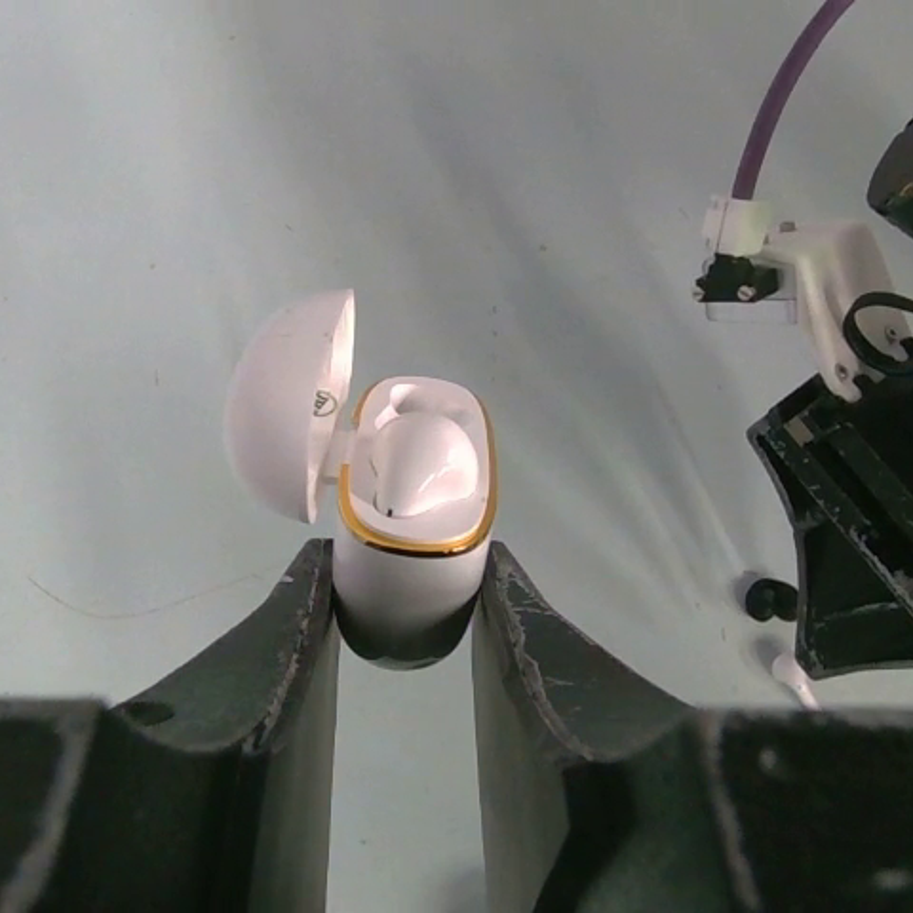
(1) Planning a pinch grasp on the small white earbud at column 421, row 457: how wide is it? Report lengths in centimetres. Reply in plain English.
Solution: Around 1.5 centimeters across.
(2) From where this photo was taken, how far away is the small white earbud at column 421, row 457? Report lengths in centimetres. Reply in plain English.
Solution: I'd say 11.3 centimeters.
